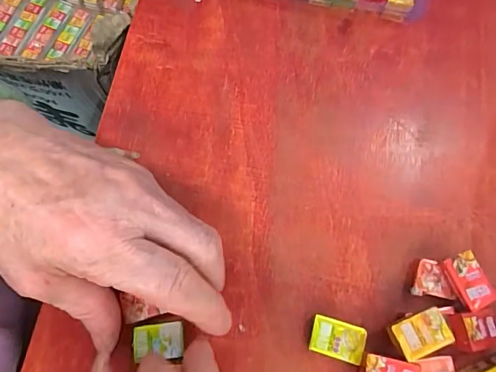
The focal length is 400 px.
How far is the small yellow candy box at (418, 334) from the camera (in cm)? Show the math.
Opposite edges: (395, 345), (446, 319)
Physical size ≈ 2.8 cm
Apparent size = sqrt((446 - 395)^2 + (345 - 319)^2) = 57 px
Depth = focal length * physical size / apparent size = 400 * 2.8 / 57 = 19.6 cm
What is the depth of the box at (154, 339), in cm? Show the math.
Opposite edges: (132, 341), (184, 341)
Physical size ≈ 2.6 cm
Apparent size = 184 - 132 = 52 px
Depth = focal length * physical size / apparent size = 400 * 2.6 / 52 = 20.0 cm
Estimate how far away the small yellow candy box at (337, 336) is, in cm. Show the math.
Opposite edges: (310, 331), (364, 348)
Physical size ≈ 2.9 cm
Apparent size = sqrt((364 - 310)^2 + (348 - 331)^2) = 57 px
Depth = focal length * physical size / apparent size = 400 * 2.9 / 57 = 20.4 cm
